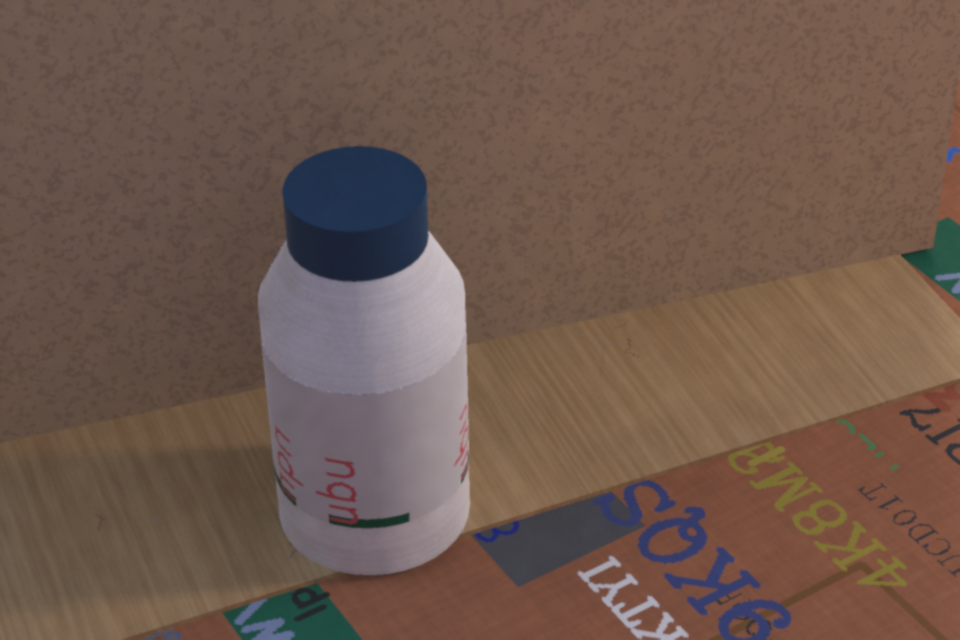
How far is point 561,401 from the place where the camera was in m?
0.537

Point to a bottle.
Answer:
[365,367]

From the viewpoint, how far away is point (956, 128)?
62.8 cm

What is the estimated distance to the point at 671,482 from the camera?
20.34 inches

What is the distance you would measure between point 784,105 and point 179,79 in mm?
152

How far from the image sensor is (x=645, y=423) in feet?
1.740

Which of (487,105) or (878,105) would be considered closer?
(487,105)

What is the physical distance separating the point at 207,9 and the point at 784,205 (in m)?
0.166

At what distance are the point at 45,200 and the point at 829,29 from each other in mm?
191

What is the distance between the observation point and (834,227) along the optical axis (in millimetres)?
567

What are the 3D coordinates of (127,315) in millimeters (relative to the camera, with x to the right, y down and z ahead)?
(-84, -1, 516)

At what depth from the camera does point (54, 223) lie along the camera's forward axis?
1.620 feet

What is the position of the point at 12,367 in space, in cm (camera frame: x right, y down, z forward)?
(-11.1, 1.1, 51.5)

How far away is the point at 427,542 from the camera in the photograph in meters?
0.492

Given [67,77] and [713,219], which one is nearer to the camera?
[67,77]

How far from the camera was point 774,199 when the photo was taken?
555 mm

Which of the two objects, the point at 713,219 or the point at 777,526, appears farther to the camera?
the point at 713,219

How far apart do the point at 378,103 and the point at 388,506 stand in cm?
9.3
